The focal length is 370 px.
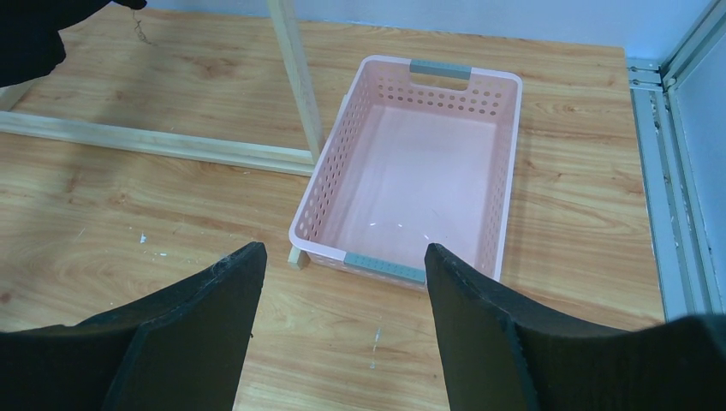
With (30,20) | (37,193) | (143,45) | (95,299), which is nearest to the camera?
(30,20)

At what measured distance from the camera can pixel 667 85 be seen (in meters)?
0.579

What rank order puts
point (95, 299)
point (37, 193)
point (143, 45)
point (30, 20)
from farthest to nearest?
point (143, 45) → point (37, 193) → point (95, 299) → point (30, 20)

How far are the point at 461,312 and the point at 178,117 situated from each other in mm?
609

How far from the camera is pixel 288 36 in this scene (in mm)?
309

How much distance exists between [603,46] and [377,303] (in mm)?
556

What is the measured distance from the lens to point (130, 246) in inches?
18.80

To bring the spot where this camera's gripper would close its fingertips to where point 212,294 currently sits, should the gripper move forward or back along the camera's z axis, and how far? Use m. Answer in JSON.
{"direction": "back", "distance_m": 0.053}

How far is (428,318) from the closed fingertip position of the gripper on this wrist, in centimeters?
28.7

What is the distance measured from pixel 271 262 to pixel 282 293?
42 mm

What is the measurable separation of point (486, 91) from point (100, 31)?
753mm

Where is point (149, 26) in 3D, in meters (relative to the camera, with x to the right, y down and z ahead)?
(-0.417, -0.353, 0.723)

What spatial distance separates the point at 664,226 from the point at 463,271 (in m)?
0.490

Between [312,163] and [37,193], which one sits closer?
[312,163]

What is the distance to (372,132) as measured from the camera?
1.767 feet

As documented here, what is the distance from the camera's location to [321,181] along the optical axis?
1.396ft

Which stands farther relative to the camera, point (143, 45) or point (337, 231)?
point (143, 45)

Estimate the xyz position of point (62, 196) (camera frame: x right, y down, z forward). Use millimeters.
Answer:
(-431, -10, 527)

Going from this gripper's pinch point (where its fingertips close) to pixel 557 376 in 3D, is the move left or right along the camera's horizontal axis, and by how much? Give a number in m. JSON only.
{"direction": "right", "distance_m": 0.035}

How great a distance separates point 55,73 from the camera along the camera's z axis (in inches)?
26.43

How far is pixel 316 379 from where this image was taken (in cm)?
38.1

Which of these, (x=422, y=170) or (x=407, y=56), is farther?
(x=407, y=56)

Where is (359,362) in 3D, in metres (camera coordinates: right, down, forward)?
(0.000, 0.167, 0.386)

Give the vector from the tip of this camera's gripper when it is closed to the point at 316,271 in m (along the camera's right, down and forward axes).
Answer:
(-0.046, 0.062, 0.291)

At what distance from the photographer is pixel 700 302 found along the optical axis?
42.5 centimetres

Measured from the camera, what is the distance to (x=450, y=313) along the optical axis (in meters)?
0.107
